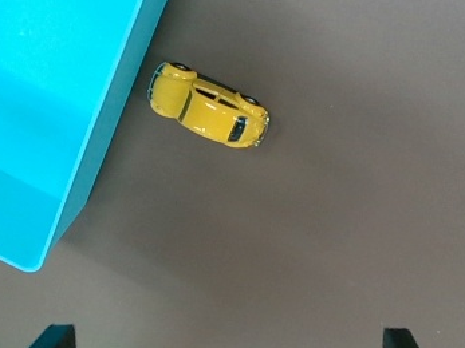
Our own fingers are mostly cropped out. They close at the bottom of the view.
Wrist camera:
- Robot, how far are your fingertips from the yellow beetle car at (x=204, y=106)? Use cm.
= 30.2
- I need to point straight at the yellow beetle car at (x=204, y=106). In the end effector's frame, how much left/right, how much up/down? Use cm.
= 4.2 to the left / 6.8 up
